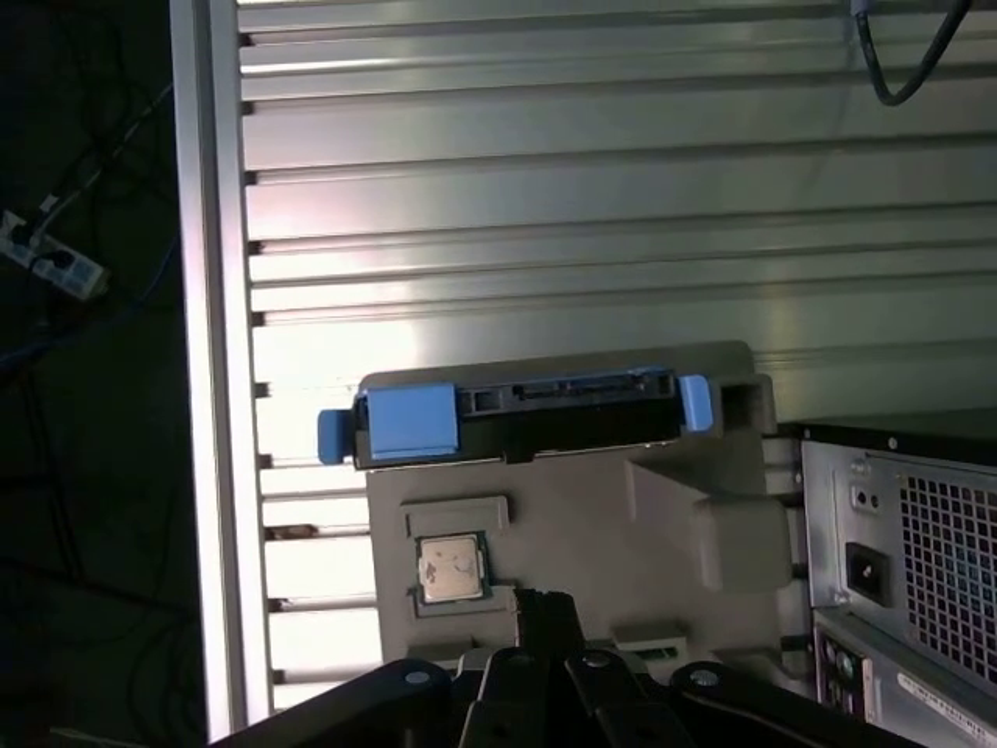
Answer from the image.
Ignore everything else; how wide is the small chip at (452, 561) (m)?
Around 0.034m.

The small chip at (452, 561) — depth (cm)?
Around 32.6cm.

